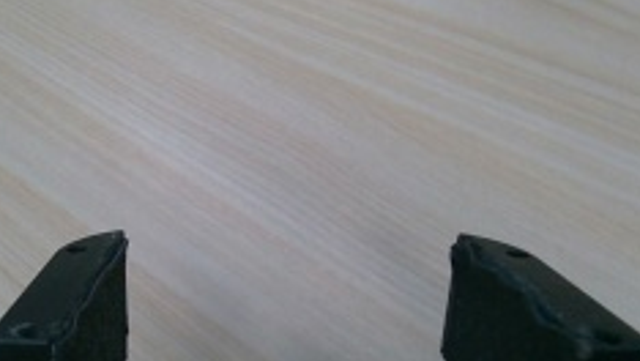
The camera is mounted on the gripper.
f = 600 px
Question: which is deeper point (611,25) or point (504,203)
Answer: Point (611,25).

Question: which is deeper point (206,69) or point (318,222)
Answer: Point (206,69).

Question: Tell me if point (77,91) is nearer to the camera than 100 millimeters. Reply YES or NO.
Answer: NO.

